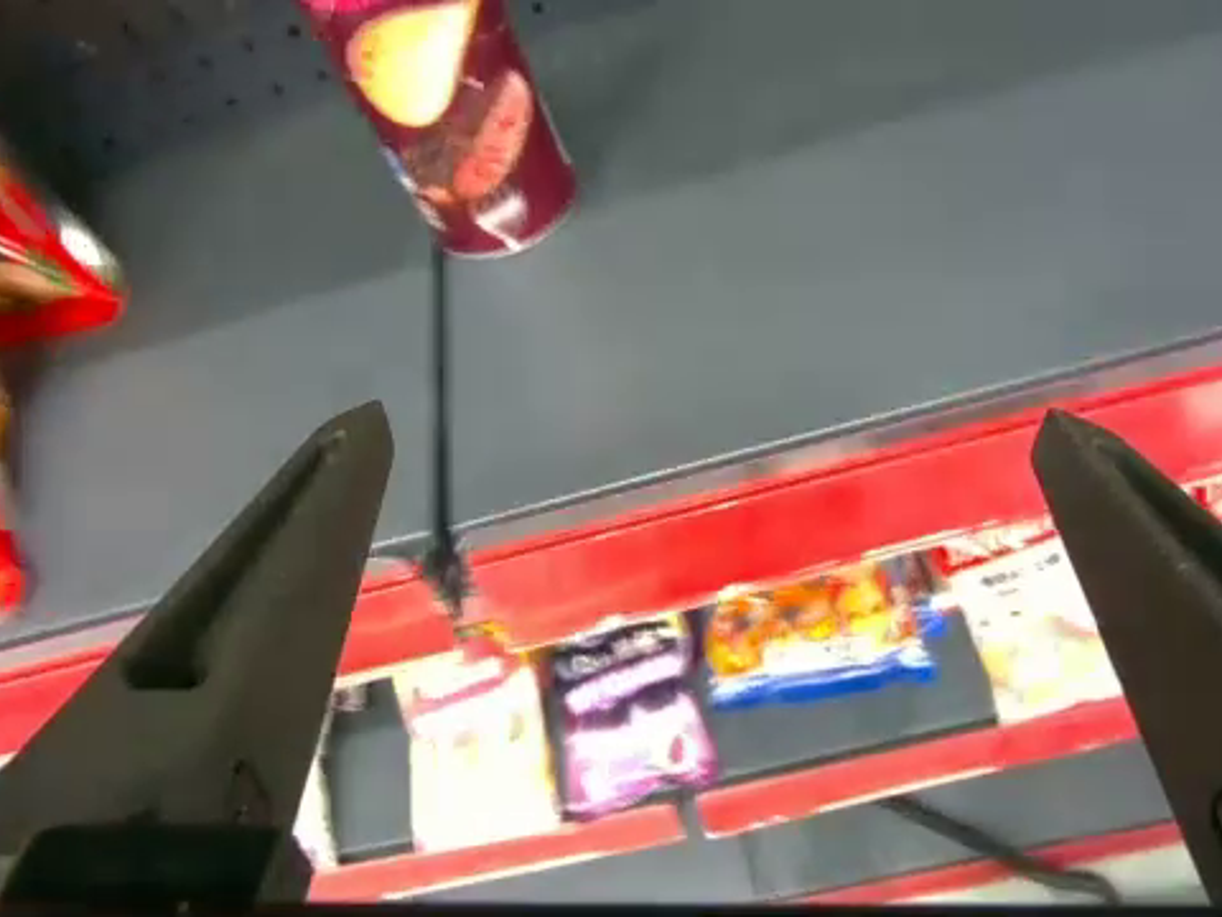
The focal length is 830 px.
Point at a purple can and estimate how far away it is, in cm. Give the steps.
Position in the image: (454, 115)
Edge pixels: (380, 143), (526, 60)
Apparent span = √((526 − 380)² + (143 − 60)²) = 168 px
Actual span ≈ 6.0 cm
Distance from the camera = focal length × actual span / apparent span = 830 × 6.0 / 168 = 29.6 cm
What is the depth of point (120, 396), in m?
0.344
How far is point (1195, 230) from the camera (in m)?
0.265
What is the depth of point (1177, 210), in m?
0.271
